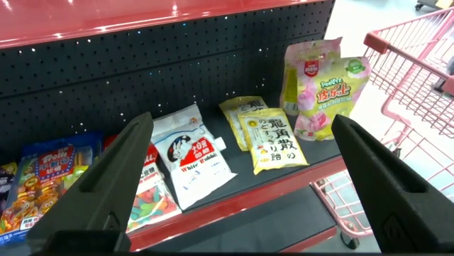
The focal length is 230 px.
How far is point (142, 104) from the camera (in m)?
0.60
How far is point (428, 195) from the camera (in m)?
0.07
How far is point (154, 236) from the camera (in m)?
0.46
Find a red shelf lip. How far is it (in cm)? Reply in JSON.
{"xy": [196, 219], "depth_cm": 48.4}
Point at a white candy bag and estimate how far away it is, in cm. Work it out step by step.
Pixel: (181, 138)
Opposite edges: (166, 166), (214, 139)
Size in the image = sqrt((214 - 166)^2 + (166 - 139)^2) = 55 px
Physical size ≈ 12.5 cm
Depth = focal length * physical size / size in the image = 230 * 12.5 / 55 = 52.3 cm
